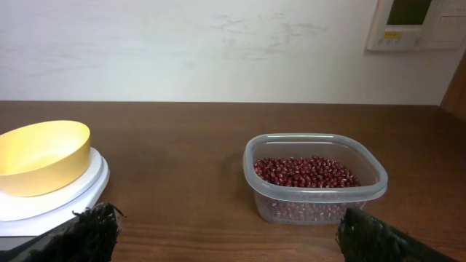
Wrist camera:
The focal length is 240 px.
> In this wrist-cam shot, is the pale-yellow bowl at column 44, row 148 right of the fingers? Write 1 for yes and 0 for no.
0
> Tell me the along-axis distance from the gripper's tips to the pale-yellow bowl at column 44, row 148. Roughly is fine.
0.23 meters
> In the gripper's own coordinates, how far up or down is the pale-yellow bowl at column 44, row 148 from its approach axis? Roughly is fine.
down 0.09 meters
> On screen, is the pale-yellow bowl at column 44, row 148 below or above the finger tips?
above
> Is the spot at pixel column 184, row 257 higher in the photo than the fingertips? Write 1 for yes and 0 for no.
0
